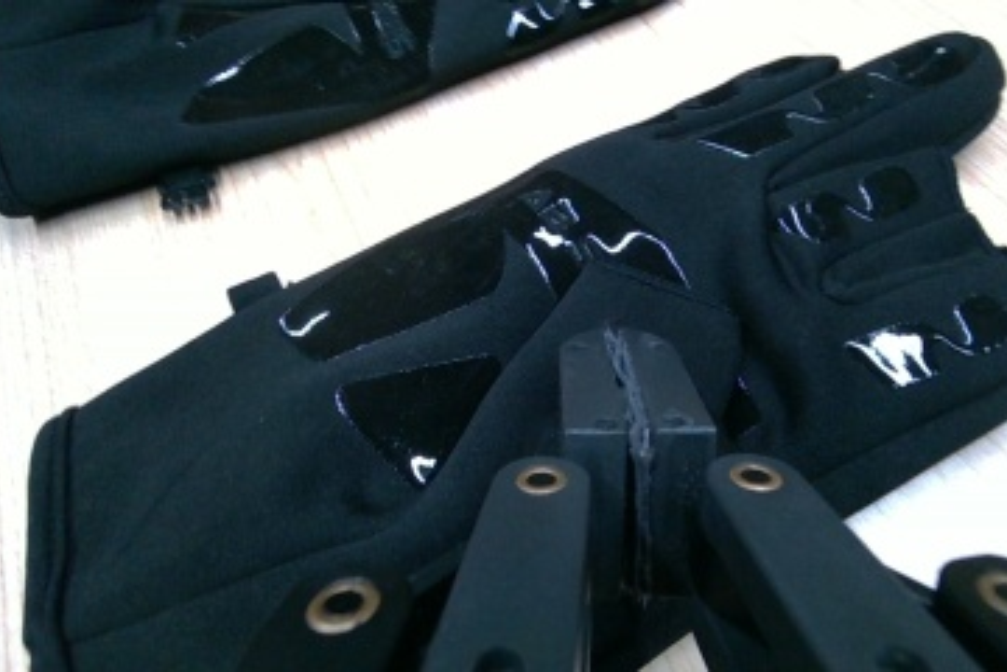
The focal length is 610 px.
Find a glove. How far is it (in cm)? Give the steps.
Pixel: (753, 231)
Edge pixels: (31, 516), (983, 235)
Size in the image = sqrt((983 - 31)^2 + (516 - 235)^2) = 993 px
True size: about 18.4 cm
Depth = focal length * true size / size in the image = 610 * 18.4 / 993 = 11.3 cm
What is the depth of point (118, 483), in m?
0.095
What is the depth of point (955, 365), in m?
0.113
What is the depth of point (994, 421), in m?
0.113
